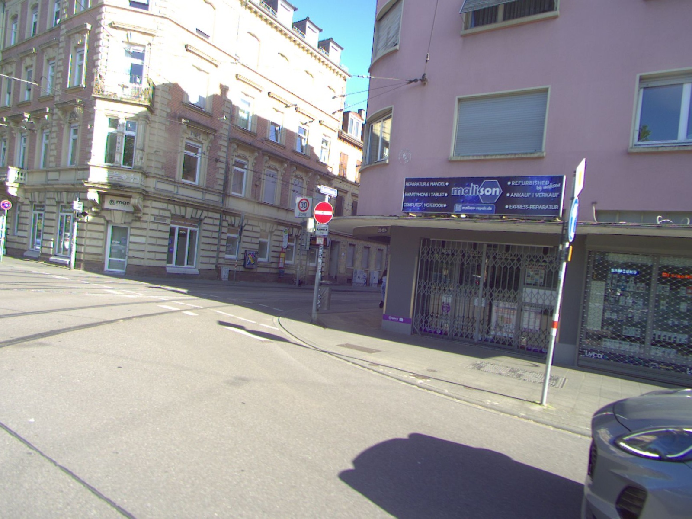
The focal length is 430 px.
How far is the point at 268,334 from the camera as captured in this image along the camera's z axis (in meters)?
9.17

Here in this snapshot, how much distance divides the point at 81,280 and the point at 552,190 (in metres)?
16.0

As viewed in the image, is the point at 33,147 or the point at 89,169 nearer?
the point at 89,169

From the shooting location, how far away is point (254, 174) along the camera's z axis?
26524 mm

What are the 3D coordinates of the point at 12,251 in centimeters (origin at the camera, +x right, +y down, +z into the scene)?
(-1920, -42, 2490)

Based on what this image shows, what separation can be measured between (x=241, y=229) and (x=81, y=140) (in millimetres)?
8538

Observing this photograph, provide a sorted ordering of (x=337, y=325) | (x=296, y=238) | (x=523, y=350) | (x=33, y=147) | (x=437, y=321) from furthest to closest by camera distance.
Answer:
(x=296, y=238)
(x=33, y=147)
(x=337, y=325)
(x=437, y=321)
(x=523, y=350)

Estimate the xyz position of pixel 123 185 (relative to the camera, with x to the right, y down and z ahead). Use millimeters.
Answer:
(-10245, -3262, 19854)

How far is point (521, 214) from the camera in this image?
884 cm

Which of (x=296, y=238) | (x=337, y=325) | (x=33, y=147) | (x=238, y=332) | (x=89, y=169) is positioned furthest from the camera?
(x=296, y=238)

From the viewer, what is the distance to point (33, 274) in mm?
15873

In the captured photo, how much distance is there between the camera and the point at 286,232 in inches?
1126

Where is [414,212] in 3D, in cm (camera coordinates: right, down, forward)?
(163, -106, 1011)

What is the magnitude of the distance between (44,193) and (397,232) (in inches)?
832

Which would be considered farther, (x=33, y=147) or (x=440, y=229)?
(x=33, y=147)

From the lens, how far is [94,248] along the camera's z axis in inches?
808

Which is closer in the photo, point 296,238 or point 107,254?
point 107,254

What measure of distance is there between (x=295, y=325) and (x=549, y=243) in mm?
6499

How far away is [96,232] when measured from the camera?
20589 mm

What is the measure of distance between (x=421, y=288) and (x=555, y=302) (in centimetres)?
325

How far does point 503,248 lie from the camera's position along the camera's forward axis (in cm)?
1079

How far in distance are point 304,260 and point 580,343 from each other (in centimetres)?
2333

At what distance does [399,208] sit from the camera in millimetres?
11817
